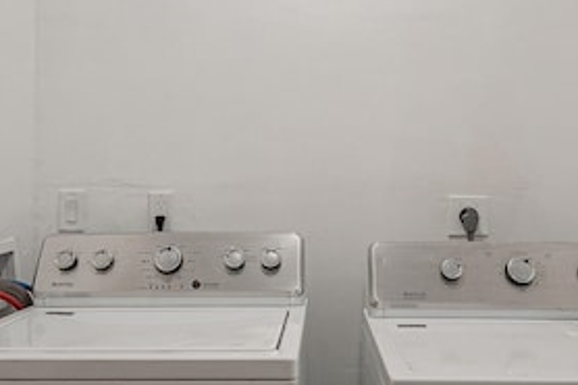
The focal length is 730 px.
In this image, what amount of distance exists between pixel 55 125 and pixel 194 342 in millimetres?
997

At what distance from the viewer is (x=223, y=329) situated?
1436 millimetres

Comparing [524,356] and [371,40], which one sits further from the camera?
[371,40]

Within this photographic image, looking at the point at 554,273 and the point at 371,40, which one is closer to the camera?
the point at 554,273

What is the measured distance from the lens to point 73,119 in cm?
206

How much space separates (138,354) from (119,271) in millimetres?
608

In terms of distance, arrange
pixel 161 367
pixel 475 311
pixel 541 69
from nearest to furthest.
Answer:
1. pixel 161 367
2. pixel 475 311
3. pixel 541 69

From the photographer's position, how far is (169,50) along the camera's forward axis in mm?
2043

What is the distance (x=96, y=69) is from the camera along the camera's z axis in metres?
2.06

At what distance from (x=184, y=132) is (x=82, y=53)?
36cm

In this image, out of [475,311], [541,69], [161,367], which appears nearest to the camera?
[161,367]

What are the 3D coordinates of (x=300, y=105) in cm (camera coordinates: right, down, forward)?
(3, -24, 202)

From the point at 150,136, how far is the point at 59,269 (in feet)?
1.50

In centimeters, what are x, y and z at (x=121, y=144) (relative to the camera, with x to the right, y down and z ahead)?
(-46, -13, 205)

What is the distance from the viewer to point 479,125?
199cm

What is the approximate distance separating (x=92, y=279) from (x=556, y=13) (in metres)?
1.42

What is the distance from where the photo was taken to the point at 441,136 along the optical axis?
2.00 metres

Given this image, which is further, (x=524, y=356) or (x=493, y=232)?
(x=493, y=232)

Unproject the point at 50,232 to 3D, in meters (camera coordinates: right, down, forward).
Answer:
(-0.66, 0.11, 2.06)

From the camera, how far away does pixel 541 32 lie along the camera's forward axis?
1980mm

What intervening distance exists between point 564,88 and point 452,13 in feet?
1.23

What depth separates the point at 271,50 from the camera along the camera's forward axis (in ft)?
6.64

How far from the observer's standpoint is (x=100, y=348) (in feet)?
4.16
